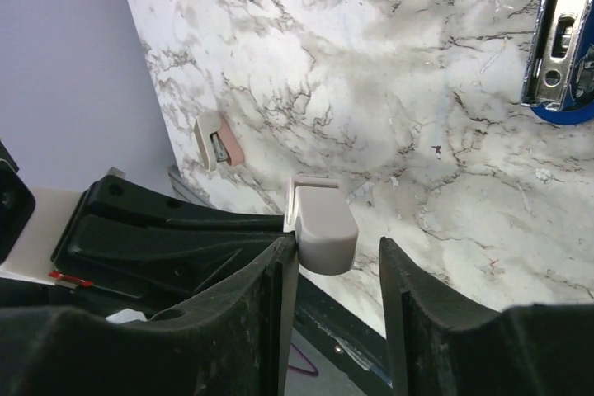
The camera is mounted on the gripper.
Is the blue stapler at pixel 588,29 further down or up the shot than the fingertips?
up
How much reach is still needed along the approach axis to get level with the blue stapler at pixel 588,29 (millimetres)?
41
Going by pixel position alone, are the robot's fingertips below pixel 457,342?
no
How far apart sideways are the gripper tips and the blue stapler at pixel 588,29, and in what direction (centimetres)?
8.7 right
